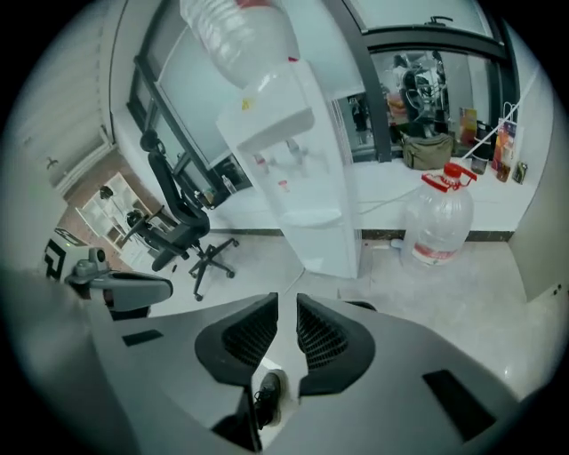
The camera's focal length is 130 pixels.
- Tell me: pixel column 164, row 241 or pixel column 203, row 232, which is nearer the camera?
- pixel column 164, row 241
- Tell me: pixel column 336, row 124 or pixel column 221, row 140, which is nearer the camera?
- pixel column 336, row 124
- Tell me: pixel column 298, row 148 or pixel column 382, row 189, which is nearer the camera?
- pixel column 298, row 148
